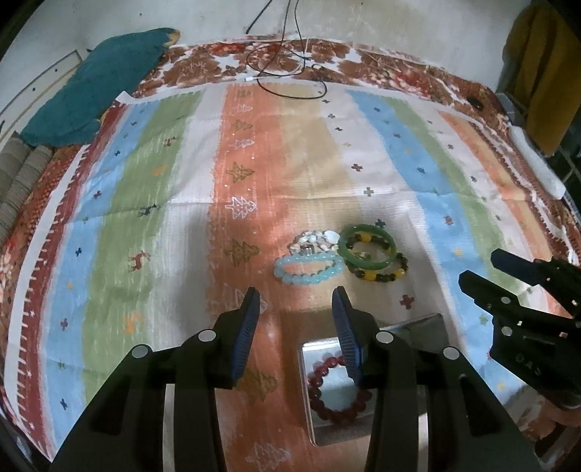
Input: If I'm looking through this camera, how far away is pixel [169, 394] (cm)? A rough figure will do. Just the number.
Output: 17
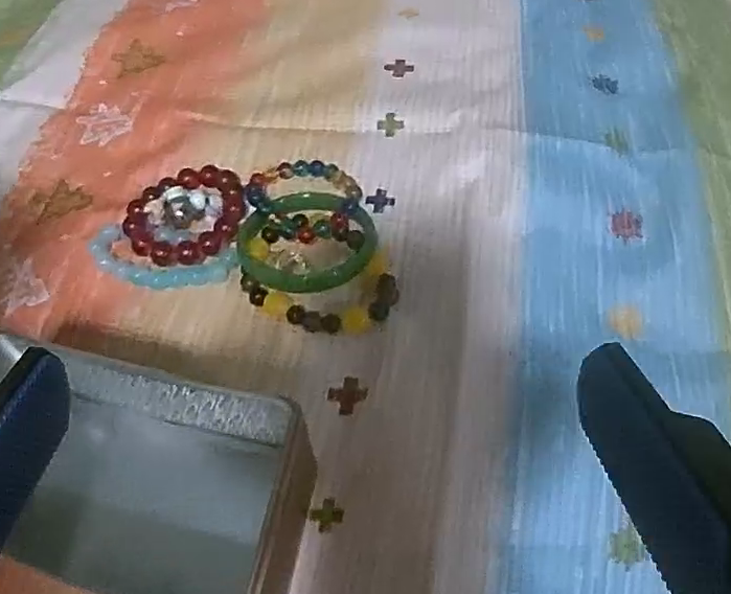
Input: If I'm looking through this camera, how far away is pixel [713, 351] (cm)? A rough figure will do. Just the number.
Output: 30
